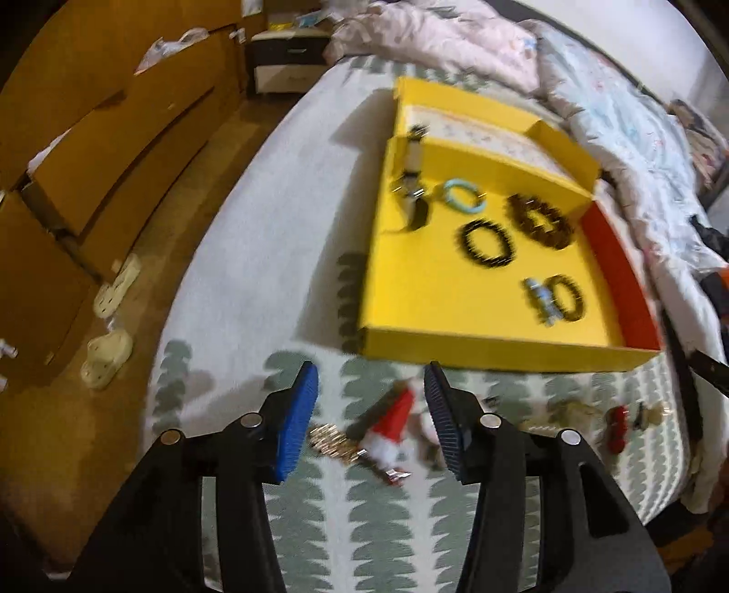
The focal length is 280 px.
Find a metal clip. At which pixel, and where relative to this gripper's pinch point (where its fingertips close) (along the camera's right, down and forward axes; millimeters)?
[412, 182], offset (58, -177, 196)

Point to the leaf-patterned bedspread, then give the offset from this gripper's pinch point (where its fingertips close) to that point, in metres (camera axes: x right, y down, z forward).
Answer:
(273, 255), offset (-0.089, -0.075, 0.130)

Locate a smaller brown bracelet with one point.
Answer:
(567, 299)

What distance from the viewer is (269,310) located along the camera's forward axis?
233mm

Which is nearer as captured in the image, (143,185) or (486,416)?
(486,416)

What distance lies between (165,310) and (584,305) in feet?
3.092

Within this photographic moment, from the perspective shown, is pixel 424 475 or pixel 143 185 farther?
pixel 143 185

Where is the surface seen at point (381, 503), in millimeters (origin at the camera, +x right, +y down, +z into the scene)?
(11, 152, 168)

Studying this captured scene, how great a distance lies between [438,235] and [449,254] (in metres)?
0.028

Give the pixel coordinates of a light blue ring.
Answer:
(462, 196)

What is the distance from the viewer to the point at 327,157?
1.115 feet

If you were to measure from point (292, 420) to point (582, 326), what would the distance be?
12.00 inches

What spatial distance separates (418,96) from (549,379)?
0.526m

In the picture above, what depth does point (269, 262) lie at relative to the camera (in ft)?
0.841

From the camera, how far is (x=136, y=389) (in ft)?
1.834

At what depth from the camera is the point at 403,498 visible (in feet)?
0.564

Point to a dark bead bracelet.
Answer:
(487, 241)

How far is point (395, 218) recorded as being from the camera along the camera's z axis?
300 mm

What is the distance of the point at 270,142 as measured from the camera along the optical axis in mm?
388

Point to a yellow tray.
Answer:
(410, 292)

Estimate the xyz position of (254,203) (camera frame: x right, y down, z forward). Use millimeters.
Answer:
(-133, -111, 303)

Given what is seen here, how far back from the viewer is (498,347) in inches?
7.26

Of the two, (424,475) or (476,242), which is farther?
(476,242)
